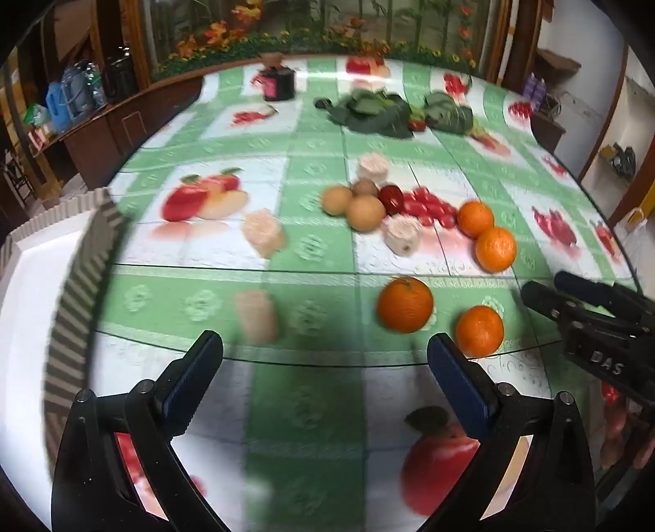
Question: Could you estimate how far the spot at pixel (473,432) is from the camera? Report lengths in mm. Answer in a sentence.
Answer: The range from the camera to the spot at pixel (473,432) is 60 millimeters.

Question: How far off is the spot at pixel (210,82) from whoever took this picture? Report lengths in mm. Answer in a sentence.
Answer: The spot at pixel (210,82) sits 398 millimeters from the camera.

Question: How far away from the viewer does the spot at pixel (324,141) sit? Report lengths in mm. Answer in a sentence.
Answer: The camera's distance to the spot at pixel (324,141) comes out to 262 millimeters.

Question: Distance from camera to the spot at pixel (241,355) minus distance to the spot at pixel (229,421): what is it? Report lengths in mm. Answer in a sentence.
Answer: The camera's distance to the spot at pixel (241,355) is greater than its distance to the spot at pixel (229,421) by 22 millimeters.

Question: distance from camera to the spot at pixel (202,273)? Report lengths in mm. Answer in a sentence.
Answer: From where the picture was taken, the spot at pixel (202,273) is about 157 millimeters away.

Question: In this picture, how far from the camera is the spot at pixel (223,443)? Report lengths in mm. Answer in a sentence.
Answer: From where the picture was taken, the spot at pixel (223,443) is about 96 millimeters away.

